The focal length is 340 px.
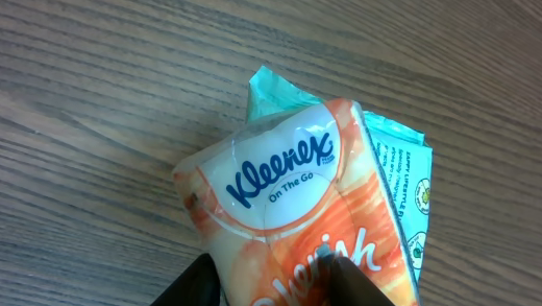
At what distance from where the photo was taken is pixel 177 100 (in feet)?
0.67

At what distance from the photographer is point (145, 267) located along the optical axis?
198mm

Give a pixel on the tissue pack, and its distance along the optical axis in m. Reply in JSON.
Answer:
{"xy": [292, 181], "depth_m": 0.085}

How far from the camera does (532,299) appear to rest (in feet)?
0.93

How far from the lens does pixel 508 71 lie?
28.0 cm

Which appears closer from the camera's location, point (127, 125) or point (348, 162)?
point (348, 162)

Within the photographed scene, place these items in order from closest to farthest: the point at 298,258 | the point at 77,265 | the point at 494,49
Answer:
the point at 298,258
the point at 77,265
the point at 494,49

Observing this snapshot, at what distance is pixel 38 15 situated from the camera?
0.18 meters

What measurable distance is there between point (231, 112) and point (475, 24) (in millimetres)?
216

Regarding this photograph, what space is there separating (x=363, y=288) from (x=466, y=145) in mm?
239

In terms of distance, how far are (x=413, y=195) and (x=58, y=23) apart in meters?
0.20

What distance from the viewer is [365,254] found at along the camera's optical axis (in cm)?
9.1

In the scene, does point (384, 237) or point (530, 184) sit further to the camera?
point (530, 184)

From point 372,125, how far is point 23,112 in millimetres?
180

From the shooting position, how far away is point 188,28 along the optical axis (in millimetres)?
206

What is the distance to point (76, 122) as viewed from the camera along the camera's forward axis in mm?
189

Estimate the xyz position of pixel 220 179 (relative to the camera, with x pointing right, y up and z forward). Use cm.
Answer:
(-1.2, -0.6, 8.2)

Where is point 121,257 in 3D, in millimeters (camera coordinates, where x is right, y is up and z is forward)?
(-85, -59, 194)
